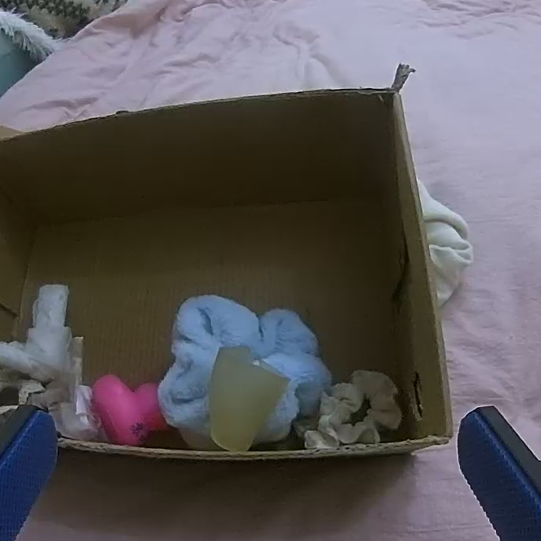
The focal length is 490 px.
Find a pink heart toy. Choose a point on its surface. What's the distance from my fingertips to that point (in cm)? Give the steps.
Where the fingertips would meet: at (265, 407), depth ≈ 12.9 cm
Pink heart toy: at (127, 409), depth ≈ 25.7 cm
Ahead = object depth − fingertip depth = 25.7 − 12.9 = 12.8 cm
Right of the fingertips ≈ -7.6 cm
Down from the fingertips ≈ 4.0 cm
Total distance = √(ahead² + right² + down²) = √(12.8² + (-7.6)² + 4.0²) = 15.4 cm
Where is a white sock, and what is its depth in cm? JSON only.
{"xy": [41, 339], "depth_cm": 29.2}
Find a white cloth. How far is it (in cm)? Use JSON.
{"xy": [446, 240], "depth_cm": 32.1}
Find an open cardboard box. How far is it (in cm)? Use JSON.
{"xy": [187, 153], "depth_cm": 29.4}
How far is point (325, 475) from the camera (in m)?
0.241
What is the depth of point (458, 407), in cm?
26.6
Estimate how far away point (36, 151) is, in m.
0.287
